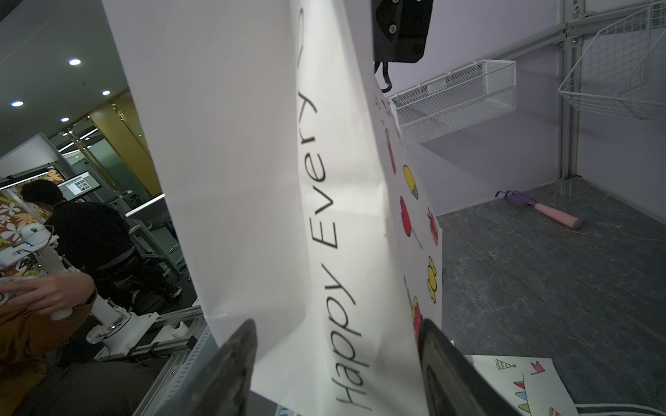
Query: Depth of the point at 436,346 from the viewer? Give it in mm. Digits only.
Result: 74
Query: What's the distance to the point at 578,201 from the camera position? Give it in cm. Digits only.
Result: 61.4
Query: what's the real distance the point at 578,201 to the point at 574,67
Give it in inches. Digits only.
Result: 12.6
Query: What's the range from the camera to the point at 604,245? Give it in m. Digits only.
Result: 0.497
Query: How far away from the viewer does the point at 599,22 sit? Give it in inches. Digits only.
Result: 19.8
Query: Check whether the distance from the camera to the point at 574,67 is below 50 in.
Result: Yes
